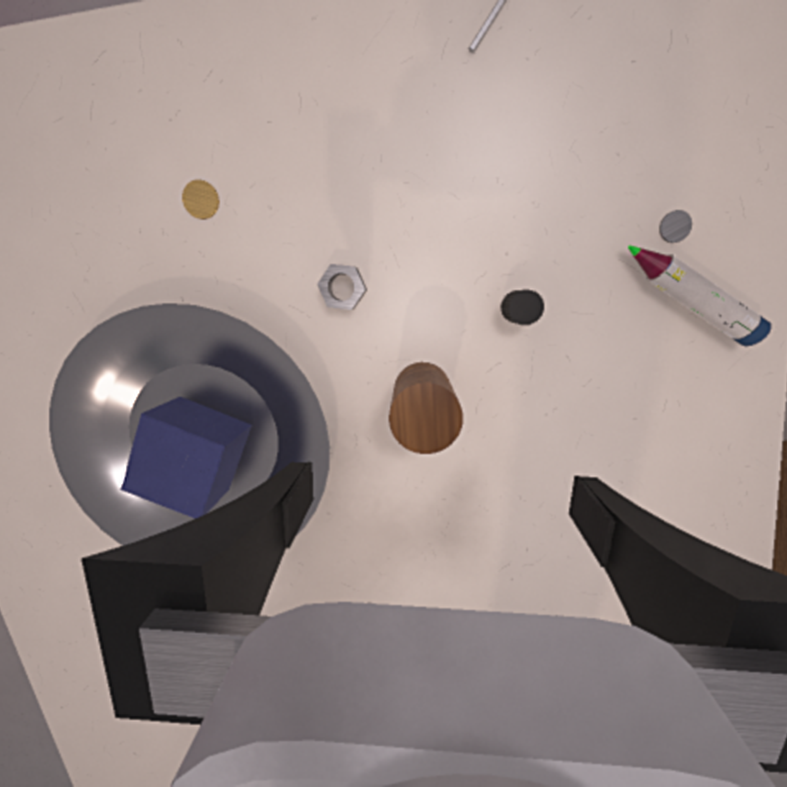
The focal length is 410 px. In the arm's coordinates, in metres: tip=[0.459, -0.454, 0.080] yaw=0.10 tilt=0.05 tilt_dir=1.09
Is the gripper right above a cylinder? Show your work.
Cylinder: pixel (425, 409)
Where the gripper would land: (432, 438)
Gap right in the picture: about -0.004 m
Gap up in the picture: about 0.016 m
Picture right, in the arm's axes = (cos(yaw), sin(yaw)) = (cos(0.10), sin(0.10)) = (0.995, 0.100)
Picture up, in the arm's axes = (-sin(yaw), cos(yaw)) = (-0.100, 0.995)
Move = gap right * picture right + gap up * picture up = -0.004 * (0.995, 0.100) + 0.016 * (-0.100, 0.995) = (-0.006, 0.016) m
New position = tip + move = (0.459, -0.454) + (-0.006, 0.016) = (0.453, -0.438) m
Length of the move = sqrt((-0.006)^2 + 0.016^2) = 0.017 m
Lined up (within 0.02 m)? 0.017 < 0.02, so yes
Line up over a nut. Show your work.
Nut: pixel (328, 282)
Where the gripper would land: (432, 438)
Gap right in the picture: about -0.065 m
Gap up in the picture: about 0.078 m
Picture right, in the arm's axes = (cos(yaw), sin(yaw)) = (cos(0.10), sin(0.10)) = (0.995, 0.100)
Picture up, in the arm's axes = (-sin(yaw), cos(yaw)) = (-0.100, 0.995)
Move = gap right * picture right + gap up * picture up = -0.065 * (0.995, 0.100) + 0.078 * (-0.100, 0.995) = (-0.072, 0.071) m
New position = tip + move = (0.459, -0.454) + (-0.072, 0.071) = (0.387, -0.383) m
Length of the move = sqrt((-0.072)^2 + 0.071^2) = 0.101 m
Already lined up (within 0.02 m)? 0.101 >= 0.02, so no
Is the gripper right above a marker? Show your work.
Marker: pixel (702, 297)
Where the gripper would land: (432, 438)
Gap right in the picture: about 0.157 m
Gap up in the picture: about 0.075 m
Picture right, in the arm's axes = (cos(yaw), sin(yaw)) = (cos(0.10), sin(0.10)) = (0.995, 0.100)
Picture up, in the arm's axes = (-sin(yaw), cos(yaw)) = (-0.100, 0.995)
Move = gap right * picture right + gap up * picture up = 0.157 * (0.995, 0.100) + 0.075 * (-0.100, 0.995) = (0.149, 0.090) m
New position = tip + move = (0.459, -0.454) + (0.149, 0.090) = (0.608, -0.364) m
Length of the move = sqrt(0.149^2 + 0.090^2) = 0.174 m
Lined up (within 0.02 m)? 0.174 >= 0.02, so no
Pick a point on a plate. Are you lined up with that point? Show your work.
Plate: pixel (166, 369)
Where the gripper would land: (432, 438)
Gap right in the picture: about -0.175 m
Gap up in the picture: about 0.020 m
Picture right, in the arm's axes = (cos(yaw), sin(yaw)) = (cos(0.10), sin(0.10)) = (0.995, 0.100)
Picture up, in the arm's axes = (-sin(yaw), cos(yaw)) = (-0.100, 0.995)
Move = gap right * picture right + gap up * picture up = -0.175 * (0.995, 0.100) + 0.020 * (-0.100, 0.995) = (-0.176, 0.002) m
New position = tip + move = (0.459, -0.454) + (-0.176, 0.002) = (0.283, -0.452) m
Length of the move = sqrt((-0.176)^2 + 0.002^2) = 0.176 m
Lined up (within 0.02 m)? 0.176 >= 0.02, so no
